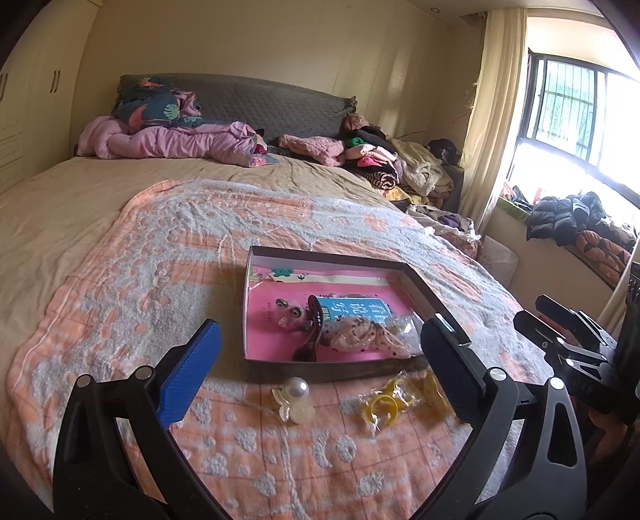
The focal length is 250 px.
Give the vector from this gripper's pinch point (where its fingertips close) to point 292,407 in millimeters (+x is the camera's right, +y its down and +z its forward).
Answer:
(-24, 101, 57)

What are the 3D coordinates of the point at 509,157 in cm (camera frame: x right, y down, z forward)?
(145.4, -74.5, 136.3)

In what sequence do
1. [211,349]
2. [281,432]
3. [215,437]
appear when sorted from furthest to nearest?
[281,432] > [215,437] > [211,349]

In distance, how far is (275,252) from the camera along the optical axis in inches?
15.86

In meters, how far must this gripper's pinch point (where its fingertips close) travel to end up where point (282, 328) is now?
0.180

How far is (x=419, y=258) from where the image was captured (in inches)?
24.20

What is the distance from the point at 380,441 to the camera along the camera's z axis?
188mm

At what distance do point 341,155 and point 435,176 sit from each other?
753 mm

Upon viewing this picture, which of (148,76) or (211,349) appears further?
(148,76)

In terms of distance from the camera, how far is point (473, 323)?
1.299ft

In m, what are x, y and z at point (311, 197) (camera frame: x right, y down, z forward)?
(-0.025, -0.190, 0.804)

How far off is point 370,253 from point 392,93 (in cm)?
233.9

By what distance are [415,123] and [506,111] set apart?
3.921ft

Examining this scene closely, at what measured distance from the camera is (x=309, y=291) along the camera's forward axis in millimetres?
380

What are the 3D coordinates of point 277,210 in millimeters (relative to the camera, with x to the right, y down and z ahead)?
(-113, -123, 662)

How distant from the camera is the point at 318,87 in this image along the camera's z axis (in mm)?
1904

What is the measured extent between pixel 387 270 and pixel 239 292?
279 millimetres

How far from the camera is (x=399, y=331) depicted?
1.016 feet

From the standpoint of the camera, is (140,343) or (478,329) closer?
(140,343)

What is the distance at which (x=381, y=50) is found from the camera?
1793 mm

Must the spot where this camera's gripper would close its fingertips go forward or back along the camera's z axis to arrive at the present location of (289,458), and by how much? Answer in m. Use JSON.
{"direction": "forward", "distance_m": 0.026}

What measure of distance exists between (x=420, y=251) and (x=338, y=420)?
561 millimetres

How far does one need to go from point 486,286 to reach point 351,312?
445 millimetres

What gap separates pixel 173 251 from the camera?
14.90 inches

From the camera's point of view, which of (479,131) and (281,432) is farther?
(479,131)

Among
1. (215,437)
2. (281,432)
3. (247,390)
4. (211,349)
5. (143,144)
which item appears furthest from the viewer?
(143,144)

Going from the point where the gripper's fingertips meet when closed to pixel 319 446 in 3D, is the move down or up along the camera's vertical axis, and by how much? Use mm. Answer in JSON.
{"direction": "down", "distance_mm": 138}
